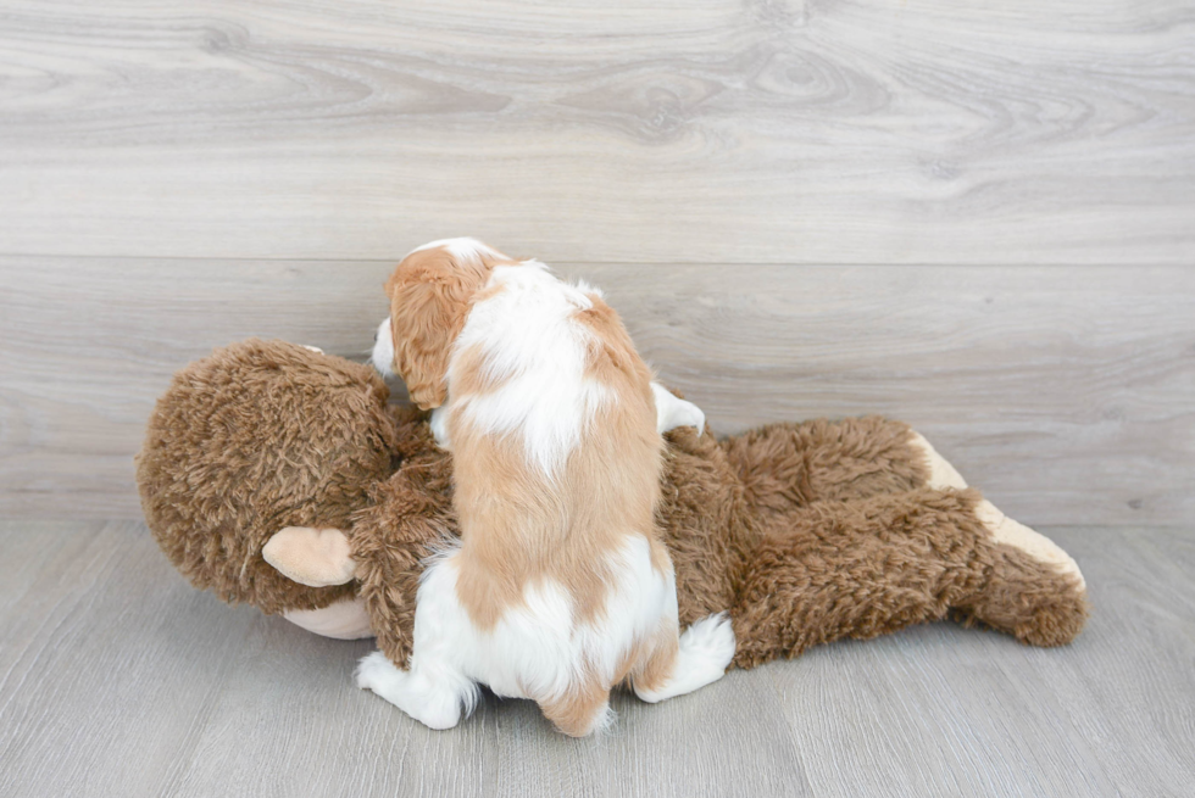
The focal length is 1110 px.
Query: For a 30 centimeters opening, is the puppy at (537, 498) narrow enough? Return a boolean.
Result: True
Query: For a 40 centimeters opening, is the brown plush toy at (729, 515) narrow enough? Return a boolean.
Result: True
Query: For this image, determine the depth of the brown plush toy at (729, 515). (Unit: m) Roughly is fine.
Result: 0.72 meters
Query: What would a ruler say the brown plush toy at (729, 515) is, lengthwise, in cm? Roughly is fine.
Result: 59 centimeters
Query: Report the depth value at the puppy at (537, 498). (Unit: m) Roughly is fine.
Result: 0.60 meters
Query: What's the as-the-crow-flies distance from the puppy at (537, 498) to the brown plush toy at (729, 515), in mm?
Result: 176 millimeters
